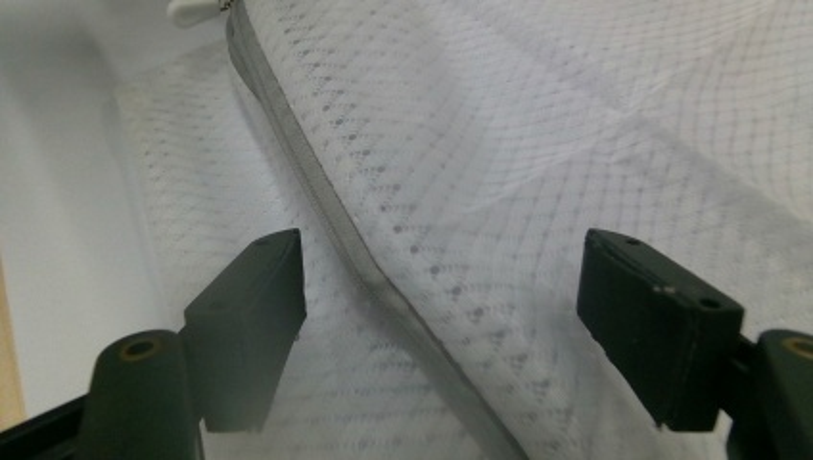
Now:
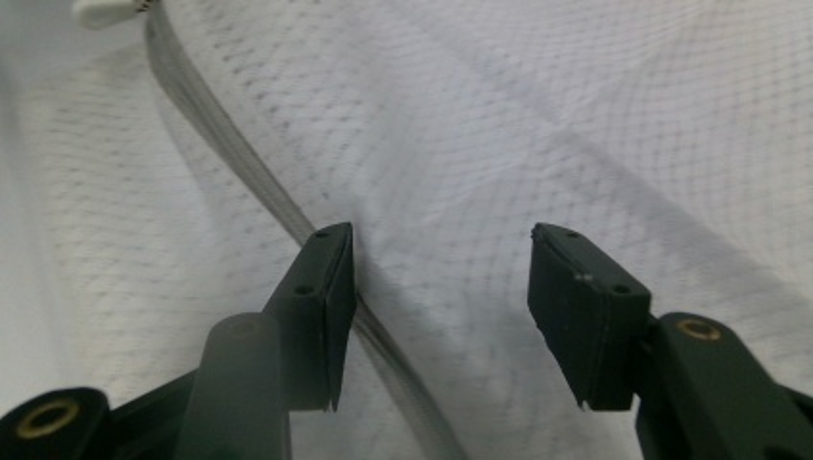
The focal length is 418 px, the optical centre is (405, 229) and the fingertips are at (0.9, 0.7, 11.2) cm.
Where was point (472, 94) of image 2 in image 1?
[537, 85]
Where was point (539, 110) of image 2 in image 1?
[606, 98]
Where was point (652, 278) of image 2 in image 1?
[728, 263]
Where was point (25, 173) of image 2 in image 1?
[127, 158]
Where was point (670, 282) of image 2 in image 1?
[747, 268]
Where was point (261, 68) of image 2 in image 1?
[331, 65]
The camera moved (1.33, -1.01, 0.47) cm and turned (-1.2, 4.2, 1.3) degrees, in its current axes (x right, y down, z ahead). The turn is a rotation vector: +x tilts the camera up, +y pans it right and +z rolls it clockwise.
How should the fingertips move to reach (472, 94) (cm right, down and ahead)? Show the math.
Match in image 1: (537, 85)
Lens distortion: small
Without the rotation = (537, 85) rotated by (1.2, -4.2, -1.3) degrees = (502, 76)
Parallax in x = 502 - 472 = 30 px
Pixels from centre = 502 - 405 = 97 px
Depth = (focal length * move right - pixels from centre * move ahead) / parallax = (418 * 1.33 - 97 * 0.47) / 30 = (555.94 - 45.59) / 30 = 510.35 / 30 = 17.0 cm
Right of the camera = (x - centre x) * depth / focal length = (472 - 405) * 17.0 / 418 = 2.7 cm
Down from the camera = (y - centre y) * depth / focal length = (94 - 229) * 17.0 / 418 = -5.5 cm
From the fingertips = (right, down, depth) - fingertips = (2.7, -5.5, 17.0) - (0.9, 0.7, 11.2) = (1.8, -6.2, 5.8) cm
Is that point where the fingertips would close? no
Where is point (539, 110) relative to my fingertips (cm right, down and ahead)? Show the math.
Match in image 1: (606, 98)
Lens distortion: small
Without the rotation = (606, 98) rotated by (1.2, -4.2, -1.3) degrees = (568, 89)
Parallax in x = 568 - 539 = 29 px
Pixels from centre = 568 - 405 = 163 px
Depth = (focal length * move right - pixels from centre * move ahead) / parallax = (418 * 1.33 - 163 * 0.47) / 29 = (555.94 - 76.61) / 29 = 479.33 / 29 = 16.5 cm
Right of the camera = (x - centre x) * depth / focal length = (539 - 405) * 16.5 / 418 = 5.3 cm
Down from the camera = (y - centre y) * depth / focal length = (110 - 229) * 16.5 / 418 = -4.7 cm
From the fingertips = (right, down, depth) - fingertips = (5.3, -4.7, 16.5) - (0.9, 0.7, 11.2) = (4.4, -5.4, 5.3) cm
Is that point where the fingertips would close? no
